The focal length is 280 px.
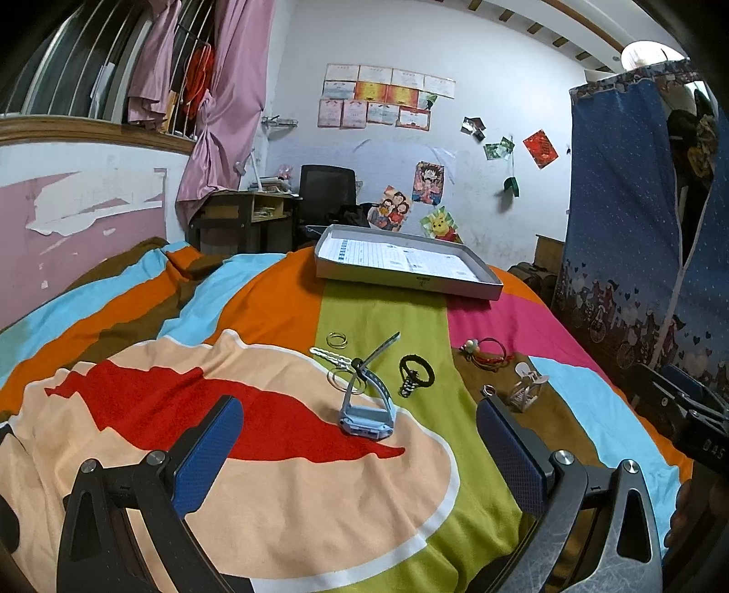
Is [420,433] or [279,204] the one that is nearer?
[420,433]

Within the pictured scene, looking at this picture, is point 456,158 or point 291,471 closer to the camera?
point 291,471

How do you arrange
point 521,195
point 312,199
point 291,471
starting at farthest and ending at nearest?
point 521,195
point 312,199
point 291,471

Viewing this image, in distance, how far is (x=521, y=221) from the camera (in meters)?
2.230

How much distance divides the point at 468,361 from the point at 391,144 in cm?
223.7

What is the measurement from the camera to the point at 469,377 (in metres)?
0.379

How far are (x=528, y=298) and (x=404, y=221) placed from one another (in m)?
1.907

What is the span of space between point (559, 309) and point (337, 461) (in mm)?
1446

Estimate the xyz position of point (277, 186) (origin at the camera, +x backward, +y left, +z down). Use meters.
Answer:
(-1.827, 0.603, -0.954)

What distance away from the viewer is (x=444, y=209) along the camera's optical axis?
2.235 meters

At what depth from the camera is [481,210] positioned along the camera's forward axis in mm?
2217

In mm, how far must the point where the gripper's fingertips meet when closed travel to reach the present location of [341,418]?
156

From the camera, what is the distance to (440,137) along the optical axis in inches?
78.51

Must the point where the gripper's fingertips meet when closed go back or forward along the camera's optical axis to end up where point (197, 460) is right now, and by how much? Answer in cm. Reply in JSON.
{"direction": "back", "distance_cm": 6.2}

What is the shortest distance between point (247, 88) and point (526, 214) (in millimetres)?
2540

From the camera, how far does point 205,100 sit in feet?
3.236

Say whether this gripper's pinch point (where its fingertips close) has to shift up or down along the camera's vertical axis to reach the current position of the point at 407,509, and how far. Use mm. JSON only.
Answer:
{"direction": "down", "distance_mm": 110}

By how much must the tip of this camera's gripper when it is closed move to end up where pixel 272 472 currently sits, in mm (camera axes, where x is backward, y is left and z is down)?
(-61, 69, 88)

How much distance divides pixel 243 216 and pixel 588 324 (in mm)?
1641

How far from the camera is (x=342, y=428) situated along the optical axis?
26.6cm

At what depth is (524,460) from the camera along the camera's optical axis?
67 mm

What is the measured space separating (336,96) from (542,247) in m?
2.058

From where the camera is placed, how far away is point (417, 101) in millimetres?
1873

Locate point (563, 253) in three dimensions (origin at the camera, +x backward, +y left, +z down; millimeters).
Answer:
(-1159, -1067, -335)

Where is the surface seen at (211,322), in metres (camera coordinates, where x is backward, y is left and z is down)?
(-0.425, 0.250, 0.008)

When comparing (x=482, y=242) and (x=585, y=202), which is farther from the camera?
(x=482, y=242)

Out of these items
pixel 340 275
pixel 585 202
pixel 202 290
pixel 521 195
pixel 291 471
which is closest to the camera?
pixel 291 471
